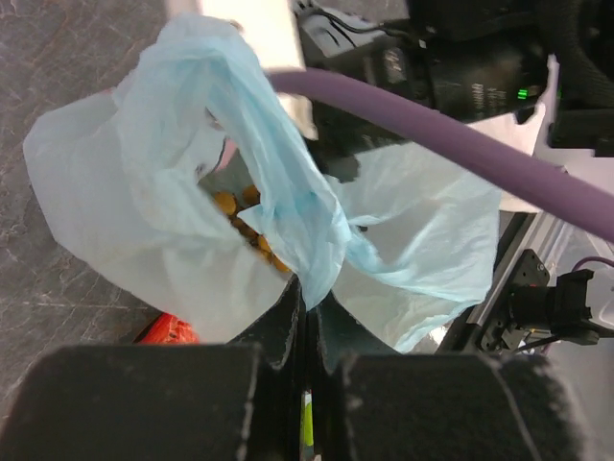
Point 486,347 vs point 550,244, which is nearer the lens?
point 486,347
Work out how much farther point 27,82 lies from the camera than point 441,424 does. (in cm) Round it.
29 centimeters
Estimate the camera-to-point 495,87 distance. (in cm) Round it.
17 centimeters
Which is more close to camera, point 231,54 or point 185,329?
point 231,54
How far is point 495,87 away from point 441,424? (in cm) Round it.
18 centimeters
